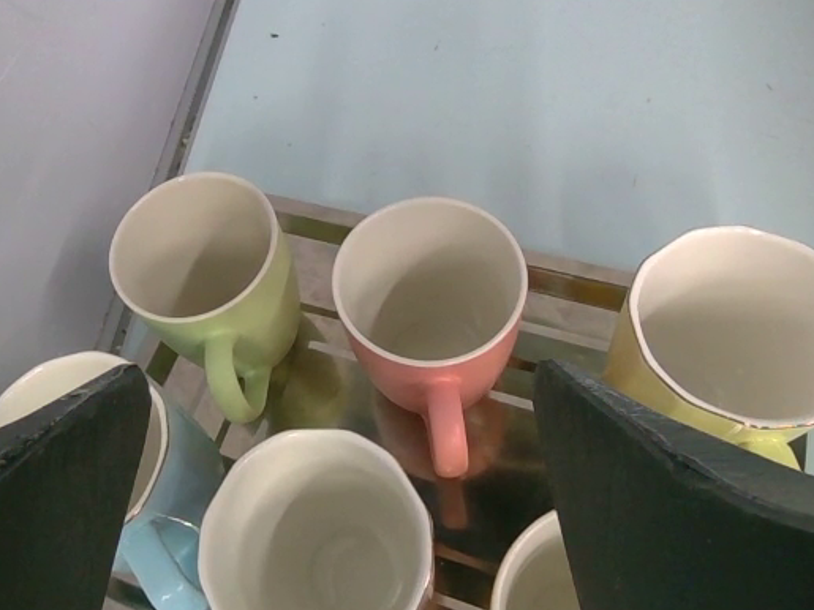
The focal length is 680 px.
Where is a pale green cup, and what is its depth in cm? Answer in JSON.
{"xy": [198, 252], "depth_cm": 37.0}
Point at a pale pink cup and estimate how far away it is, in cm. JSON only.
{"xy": [315, 550], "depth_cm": 33.5}
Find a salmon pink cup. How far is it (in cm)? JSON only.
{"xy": [433, 285], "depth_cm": 35.5}
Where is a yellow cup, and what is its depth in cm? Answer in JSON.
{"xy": [748, 327], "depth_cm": 29.0}
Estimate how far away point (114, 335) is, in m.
0.466
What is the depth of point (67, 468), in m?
0.107
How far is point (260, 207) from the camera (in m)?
0.322
